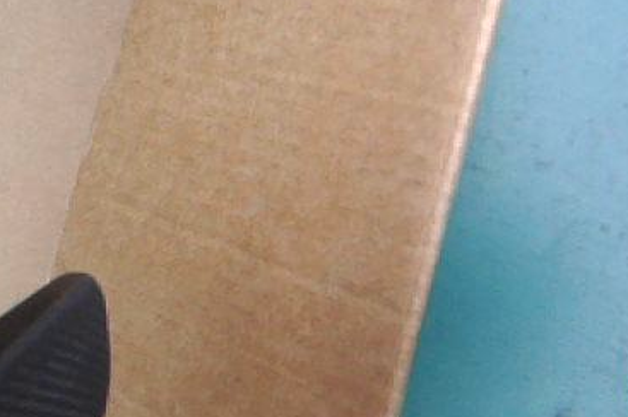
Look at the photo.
Q: Relative to the gripper, how far over to the left or right is the box at 185,82?
A: 4.1 centimeters left.
Q: How far ahead along the tool axis is the box at 185,82 from the TCP?
A: About 7.6 centimeters.
Q: Vertical misalignment, gripper frame, to the box at 185,82: how much and which way?
A: 1.3 centimeters up.
